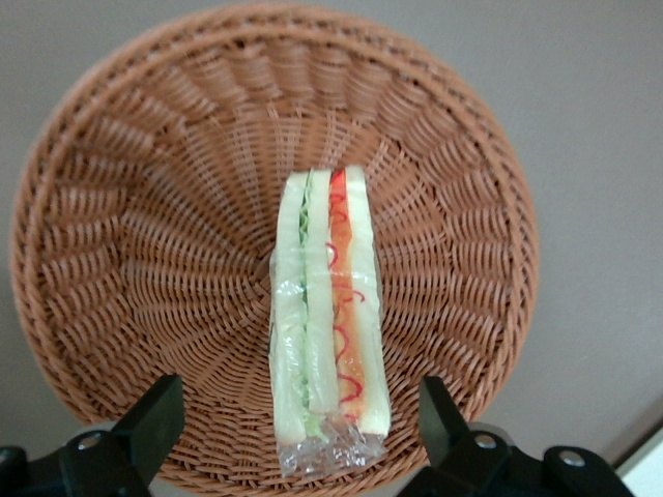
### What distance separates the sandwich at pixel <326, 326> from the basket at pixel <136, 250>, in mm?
153 millimeters

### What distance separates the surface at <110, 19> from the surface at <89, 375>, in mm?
215 millimeters

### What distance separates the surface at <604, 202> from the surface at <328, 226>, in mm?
203 millimeters

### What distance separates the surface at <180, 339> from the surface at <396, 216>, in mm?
167 millimeters

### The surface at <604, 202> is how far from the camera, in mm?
275 millimeters

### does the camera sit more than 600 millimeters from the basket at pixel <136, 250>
no

